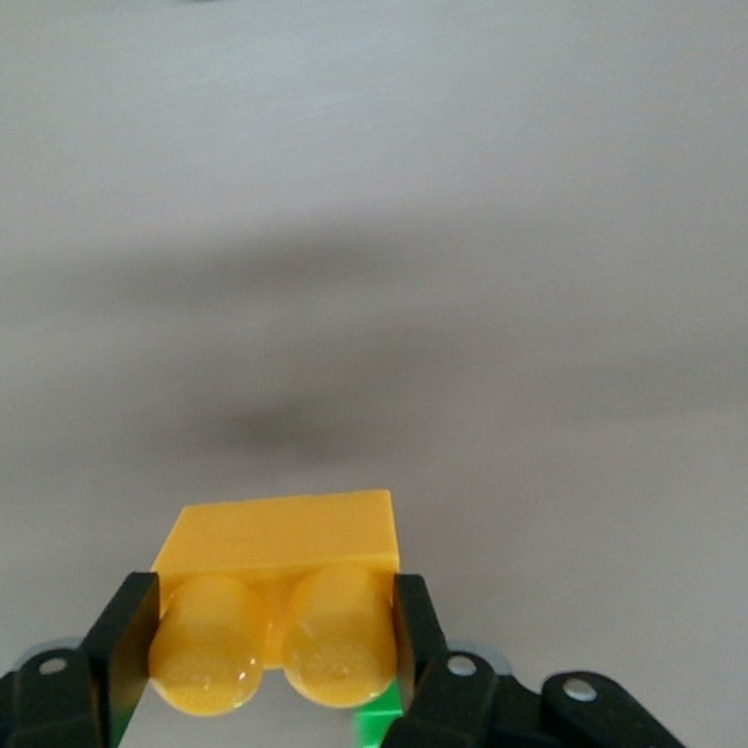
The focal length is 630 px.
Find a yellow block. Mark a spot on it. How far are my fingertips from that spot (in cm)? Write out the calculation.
Where the fingertips would meet: pixel (275, 603), depth: about 16.4 cm
Yellow block: pixel (271, 581), depth: about 14.8 cm
Forward = object depth - fingertip depth = 14.8 - 16.4 = -1.6 cm
Right of the fingertips: about 0.0 cm
Down from the fingertips: about -1.1 cm
Distance = sqrt(forward^2 + right^2 + down^2) = sqrt((-1.6)^2 + 0.0^2 + (-1.1)^2) = 1.9 cm
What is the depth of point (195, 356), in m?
0.329
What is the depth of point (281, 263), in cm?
31.6
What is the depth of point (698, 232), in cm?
31.9
